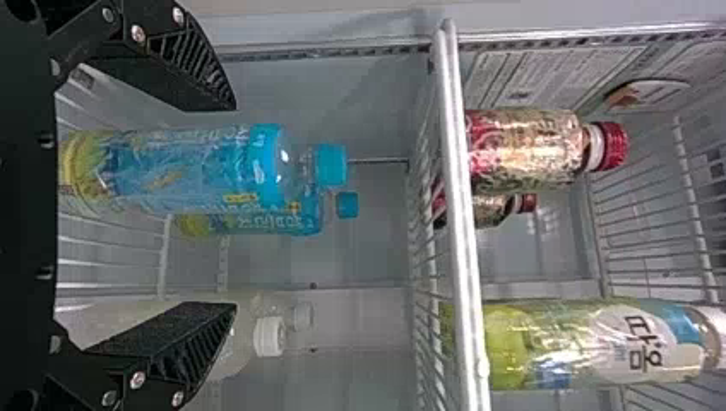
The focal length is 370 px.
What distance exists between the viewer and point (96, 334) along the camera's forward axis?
0.893 feet

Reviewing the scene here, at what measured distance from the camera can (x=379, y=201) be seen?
0.588 meters

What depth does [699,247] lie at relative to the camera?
380mm

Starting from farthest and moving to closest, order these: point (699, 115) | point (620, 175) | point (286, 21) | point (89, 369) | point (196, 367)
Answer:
point (620, 175), point (699, 115), point (286, 21), point (196, 367), point (89, 369)

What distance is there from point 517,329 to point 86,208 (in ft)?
1.044

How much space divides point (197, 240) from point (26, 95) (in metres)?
0.455

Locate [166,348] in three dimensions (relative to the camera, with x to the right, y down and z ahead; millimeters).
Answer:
(-69, 50, 127)

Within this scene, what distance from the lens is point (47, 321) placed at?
0.270 feet

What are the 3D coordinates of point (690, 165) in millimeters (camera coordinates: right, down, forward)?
(345, -41, 395)

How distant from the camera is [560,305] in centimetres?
25.1

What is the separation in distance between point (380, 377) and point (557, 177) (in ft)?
1.312

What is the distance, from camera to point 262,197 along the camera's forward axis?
0.262 metres

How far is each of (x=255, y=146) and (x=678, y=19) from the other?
1.065 ft

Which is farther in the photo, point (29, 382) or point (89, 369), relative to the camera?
point (89, 369)

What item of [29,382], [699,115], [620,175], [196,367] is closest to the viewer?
[29,382]

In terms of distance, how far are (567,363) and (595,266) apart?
1.271ft

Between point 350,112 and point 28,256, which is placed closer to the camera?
point 28,256

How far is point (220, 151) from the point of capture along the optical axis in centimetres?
25.4

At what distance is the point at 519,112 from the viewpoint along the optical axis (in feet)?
0.868

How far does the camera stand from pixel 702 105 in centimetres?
37.8

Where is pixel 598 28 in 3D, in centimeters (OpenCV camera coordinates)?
(17.5, -13.4, 28.1)

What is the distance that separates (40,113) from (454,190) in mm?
187
